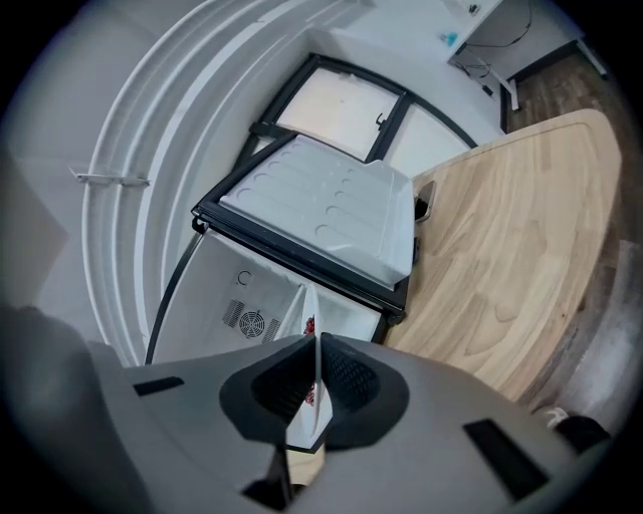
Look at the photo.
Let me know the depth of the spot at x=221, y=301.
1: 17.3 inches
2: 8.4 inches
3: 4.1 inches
1: 17.3 inches

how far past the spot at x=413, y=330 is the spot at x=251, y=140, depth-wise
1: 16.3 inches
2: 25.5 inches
2: 25.5 inches

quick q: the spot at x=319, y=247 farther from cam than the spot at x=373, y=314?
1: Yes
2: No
2: No

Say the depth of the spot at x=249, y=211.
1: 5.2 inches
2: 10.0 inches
2: 10.0 inches

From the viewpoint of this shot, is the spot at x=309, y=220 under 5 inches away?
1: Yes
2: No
2: No

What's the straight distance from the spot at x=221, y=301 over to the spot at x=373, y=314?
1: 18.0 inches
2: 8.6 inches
1: 18.0 inches

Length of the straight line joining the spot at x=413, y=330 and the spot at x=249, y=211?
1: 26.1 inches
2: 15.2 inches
2: 15.2 inches

